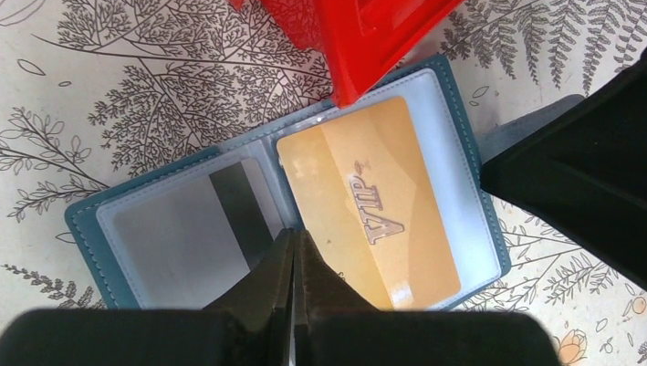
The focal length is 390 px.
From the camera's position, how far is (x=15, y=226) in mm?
127

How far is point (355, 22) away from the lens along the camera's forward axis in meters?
0.103

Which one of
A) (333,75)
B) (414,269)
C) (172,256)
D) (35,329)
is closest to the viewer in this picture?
(35,329)

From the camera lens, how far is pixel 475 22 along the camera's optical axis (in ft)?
0.574

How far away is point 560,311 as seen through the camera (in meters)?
0.198

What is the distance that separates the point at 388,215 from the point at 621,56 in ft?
0.486

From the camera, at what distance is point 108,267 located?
13.3 cm

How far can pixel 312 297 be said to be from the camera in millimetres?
83

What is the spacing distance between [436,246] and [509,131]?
2.45 inches

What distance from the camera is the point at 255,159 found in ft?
0.473

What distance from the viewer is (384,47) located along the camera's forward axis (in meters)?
0.122

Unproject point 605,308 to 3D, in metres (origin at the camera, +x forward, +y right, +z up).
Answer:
(0.207, 0.144, -0.064)

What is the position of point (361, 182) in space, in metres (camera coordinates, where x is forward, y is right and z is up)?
(0.154, 0.015, 0.000)

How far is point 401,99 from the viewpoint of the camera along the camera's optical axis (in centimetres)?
15.9

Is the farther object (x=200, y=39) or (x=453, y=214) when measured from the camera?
(x=453, y=214)

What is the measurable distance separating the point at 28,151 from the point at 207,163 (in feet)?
0.197

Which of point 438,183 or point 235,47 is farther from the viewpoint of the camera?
point 438,183

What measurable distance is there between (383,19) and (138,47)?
0.086 meters

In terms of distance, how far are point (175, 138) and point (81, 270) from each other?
5.8 cm

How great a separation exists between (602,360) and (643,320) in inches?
1.27

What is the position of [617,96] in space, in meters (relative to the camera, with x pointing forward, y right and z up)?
(0.115, 0.083, 0.024)

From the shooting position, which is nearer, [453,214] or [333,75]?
[333,75]

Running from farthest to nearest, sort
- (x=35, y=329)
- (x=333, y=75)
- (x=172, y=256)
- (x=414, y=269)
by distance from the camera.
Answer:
(x=414, y=269) > (x=172, y=256) > (x=333, y=75) > (x=35, y=329)
